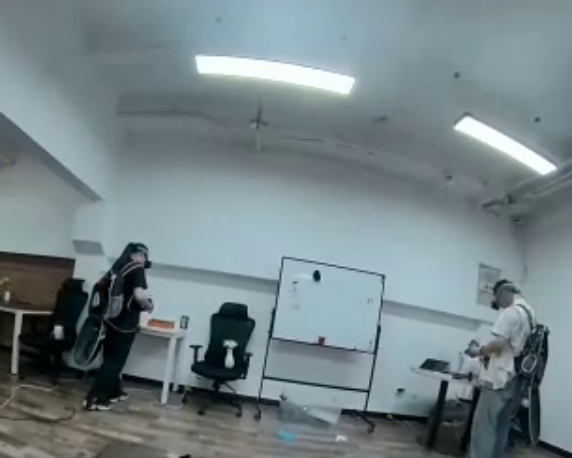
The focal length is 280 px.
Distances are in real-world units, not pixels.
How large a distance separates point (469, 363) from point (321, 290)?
1.722 meters

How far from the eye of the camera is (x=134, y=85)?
2891 mm

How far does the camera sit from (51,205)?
309.5cm

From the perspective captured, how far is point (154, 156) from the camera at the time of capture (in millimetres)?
3439

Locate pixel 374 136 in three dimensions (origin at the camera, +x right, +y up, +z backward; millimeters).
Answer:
(1037, 1118, -3494)

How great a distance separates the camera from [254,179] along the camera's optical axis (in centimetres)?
350.0

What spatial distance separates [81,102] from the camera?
2.406 metres

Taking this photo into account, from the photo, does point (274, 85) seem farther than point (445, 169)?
No

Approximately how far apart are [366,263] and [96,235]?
3.162 metres

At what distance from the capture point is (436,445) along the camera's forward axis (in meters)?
2.169

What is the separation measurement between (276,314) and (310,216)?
1.215 m

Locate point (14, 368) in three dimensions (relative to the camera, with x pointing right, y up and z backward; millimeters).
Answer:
(-2790, -1225, -1856)

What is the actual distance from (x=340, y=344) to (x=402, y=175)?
2303 mm

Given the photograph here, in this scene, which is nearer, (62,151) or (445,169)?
(62,151)

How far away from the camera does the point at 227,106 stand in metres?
3.248

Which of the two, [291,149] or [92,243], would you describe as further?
[291,149]

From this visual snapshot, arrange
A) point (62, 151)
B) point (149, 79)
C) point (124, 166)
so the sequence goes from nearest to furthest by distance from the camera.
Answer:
point (62, 151), point (149, 79), point (124, 166)

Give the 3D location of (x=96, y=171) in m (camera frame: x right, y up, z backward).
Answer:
(-2.020, 0.750, -2.820)

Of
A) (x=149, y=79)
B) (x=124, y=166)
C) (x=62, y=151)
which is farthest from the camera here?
(x=124, y=166)

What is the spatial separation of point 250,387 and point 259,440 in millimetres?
921

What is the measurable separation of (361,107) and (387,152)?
642mm

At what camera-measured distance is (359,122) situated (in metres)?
3.333

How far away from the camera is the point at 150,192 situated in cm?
329.0
